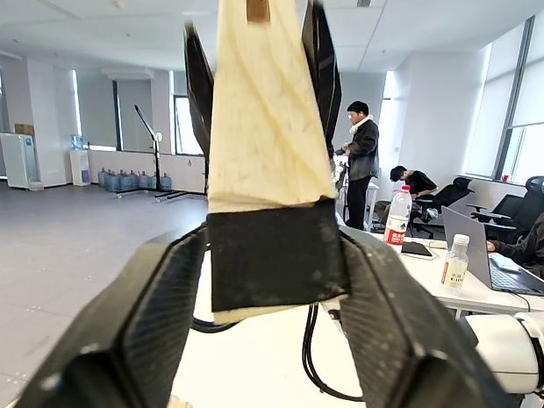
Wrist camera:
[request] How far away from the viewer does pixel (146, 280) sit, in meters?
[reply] 0.068 meters
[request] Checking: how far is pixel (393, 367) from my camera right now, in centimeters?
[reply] 7.9 centimeters
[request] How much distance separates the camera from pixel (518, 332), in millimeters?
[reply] 262 millimeters
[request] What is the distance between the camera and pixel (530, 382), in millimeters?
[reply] 243 millimeters
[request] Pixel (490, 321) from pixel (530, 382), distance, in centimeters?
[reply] 6.1 centimeters
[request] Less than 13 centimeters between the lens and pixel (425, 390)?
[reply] Yes
